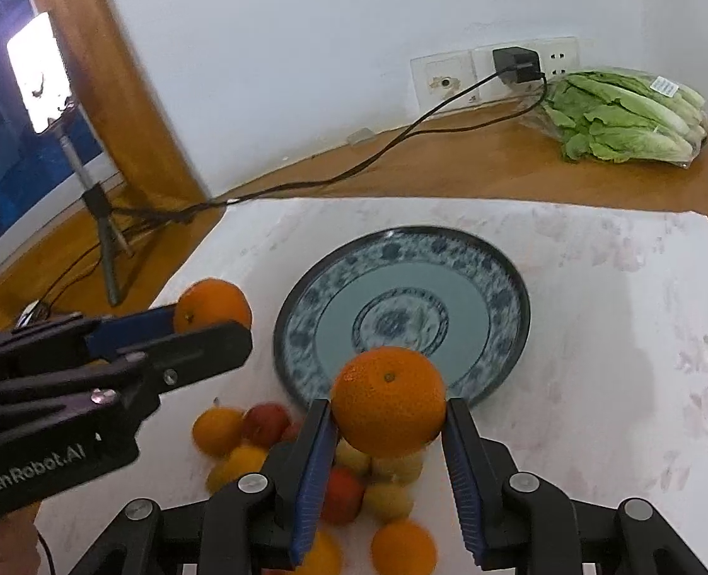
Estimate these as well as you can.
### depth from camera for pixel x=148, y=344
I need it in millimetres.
117 mm

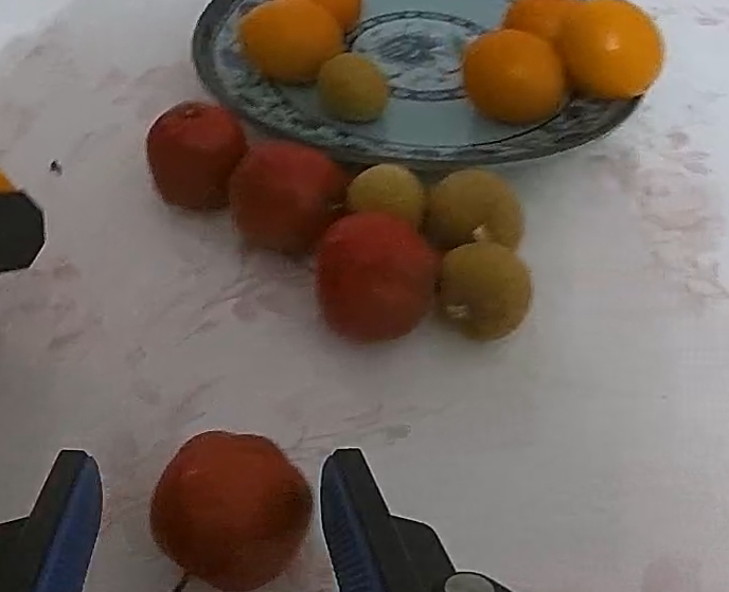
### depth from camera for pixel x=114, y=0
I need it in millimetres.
304 mm

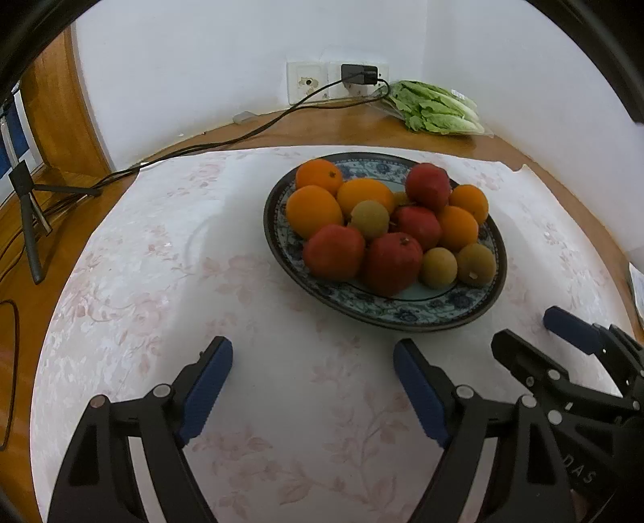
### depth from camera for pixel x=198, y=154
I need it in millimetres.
276 mm

